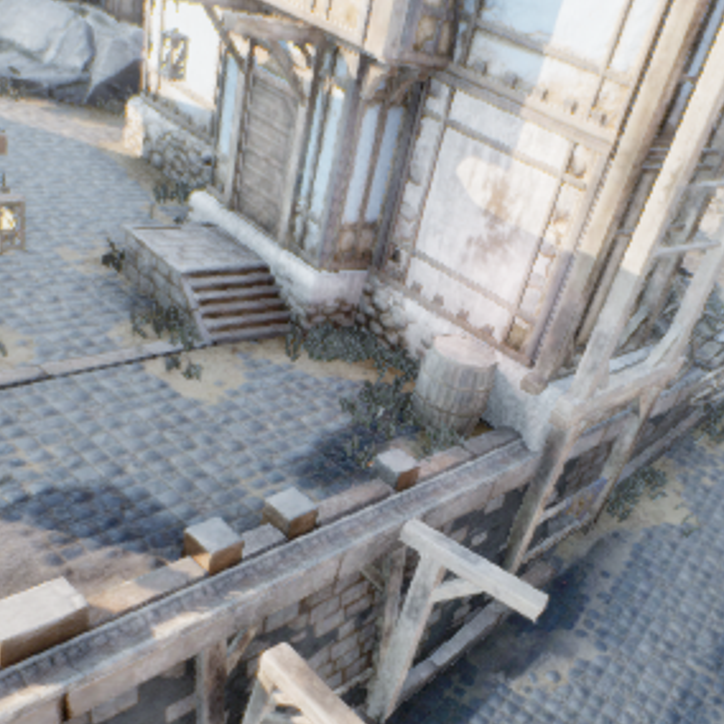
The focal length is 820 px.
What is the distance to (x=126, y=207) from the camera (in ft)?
52.3

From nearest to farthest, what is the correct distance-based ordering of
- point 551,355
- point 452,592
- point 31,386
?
1. point 452,592
2. point 31,386
3. point 551,355

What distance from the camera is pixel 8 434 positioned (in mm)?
9139

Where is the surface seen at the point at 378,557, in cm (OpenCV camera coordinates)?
(20, 226, 909)

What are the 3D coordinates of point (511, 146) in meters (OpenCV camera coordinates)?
(1.97, -2.64, 11.19)

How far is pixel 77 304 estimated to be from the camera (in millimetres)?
12182

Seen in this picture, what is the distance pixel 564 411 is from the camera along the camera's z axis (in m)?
10.7

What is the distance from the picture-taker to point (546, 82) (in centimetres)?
1071

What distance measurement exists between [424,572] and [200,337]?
496 centimetres

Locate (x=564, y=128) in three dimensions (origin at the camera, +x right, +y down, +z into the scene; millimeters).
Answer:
(2513, -2715, 10572)

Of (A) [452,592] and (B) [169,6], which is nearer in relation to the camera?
(A) [452,592]

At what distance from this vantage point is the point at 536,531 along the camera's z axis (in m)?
12.7

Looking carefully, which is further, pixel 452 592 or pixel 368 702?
pixel 368 702

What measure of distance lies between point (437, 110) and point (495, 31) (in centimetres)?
127

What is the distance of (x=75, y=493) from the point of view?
8488 mm

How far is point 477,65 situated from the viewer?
11302mm

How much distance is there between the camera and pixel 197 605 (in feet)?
24.3

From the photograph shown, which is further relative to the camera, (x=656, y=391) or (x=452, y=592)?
(x=656, y=391)

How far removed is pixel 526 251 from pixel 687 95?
2.69 meters

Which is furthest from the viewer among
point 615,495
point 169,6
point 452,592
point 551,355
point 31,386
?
point 169,6

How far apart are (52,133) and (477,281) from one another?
10.9 metres

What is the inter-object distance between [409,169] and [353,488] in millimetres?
5157

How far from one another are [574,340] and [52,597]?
26.6 feet
